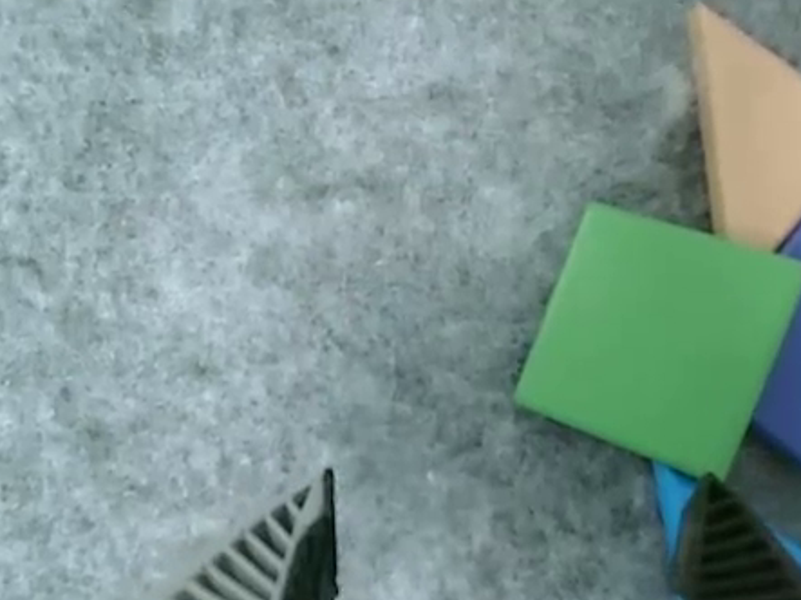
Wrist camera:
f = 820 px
Is the breadth of the green square smaller than 0.015 metres?
A: Yes
B: No
Answer:
B
Estimate the distance between the camera and the green square.
A: 0.059 metres
B: 0.268 metres
C: 0.126 metres
Answer:
C
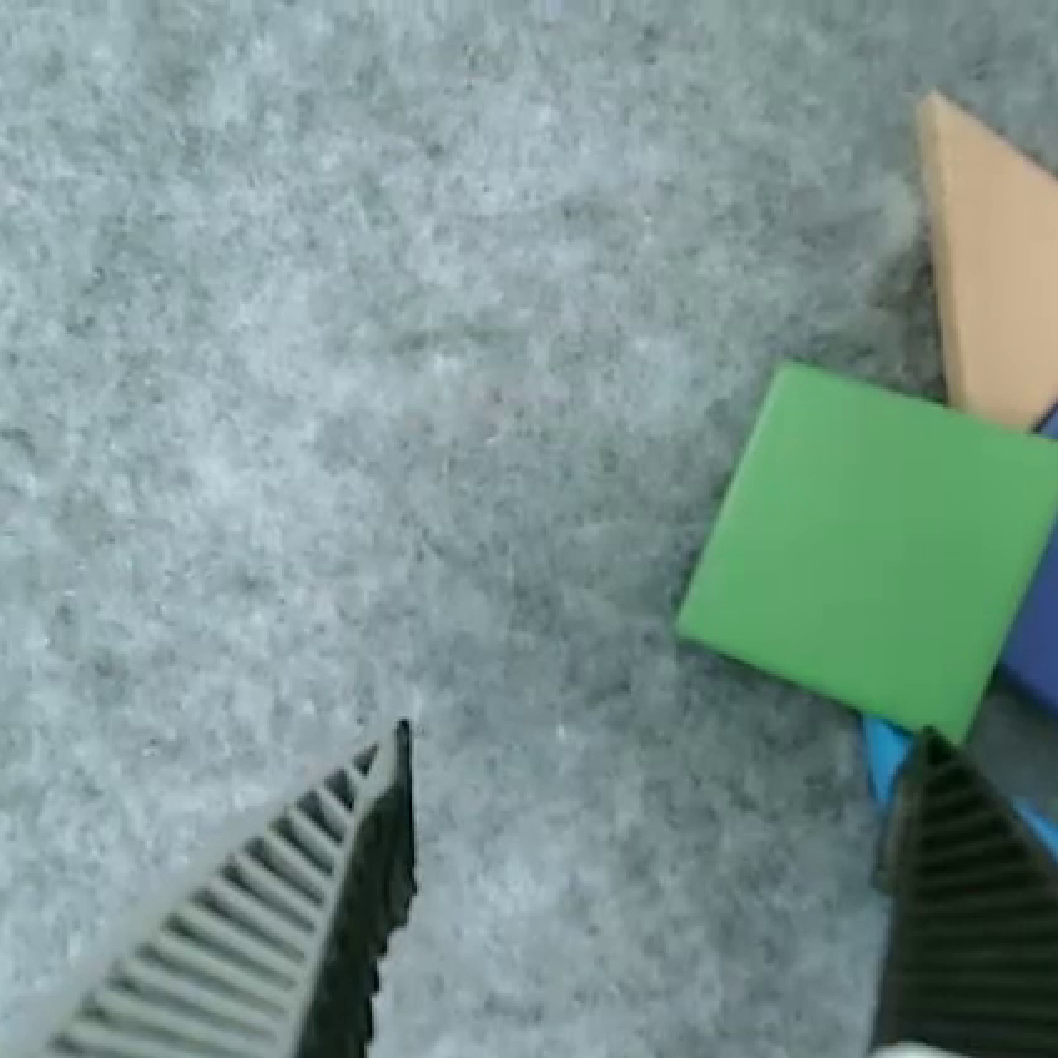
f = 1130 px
Estimate the distance between the camera and the green square.
A: 0.039 metres
B: 0.228 metres
C: 0.127 metres
D: 0.070 metres
Answer:
C
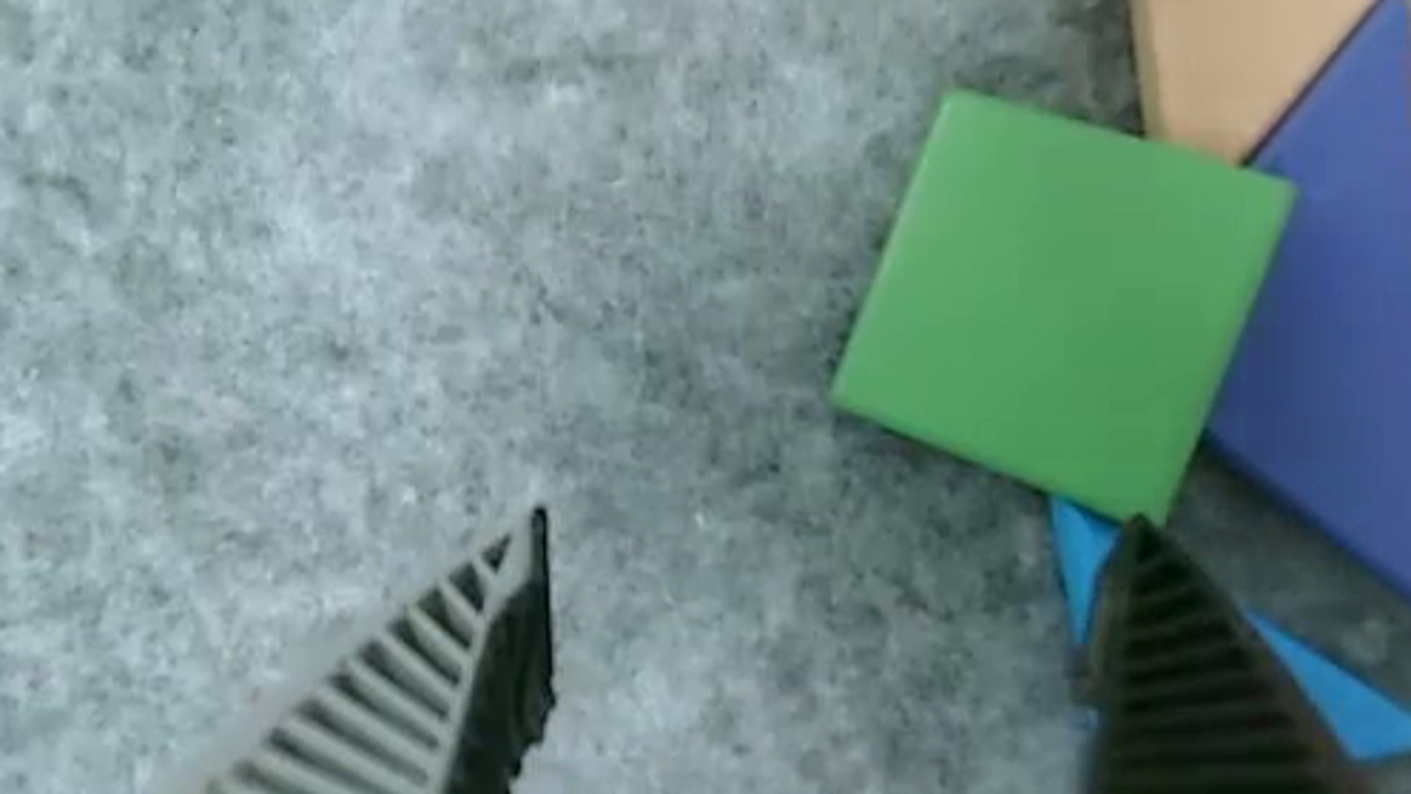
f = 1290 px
Estimate the distance between the camera and the green square.
A: 0.257 metres
B: 1.085 metres
C: 0.528 metres
D: 0.125 metres
Answer:
D
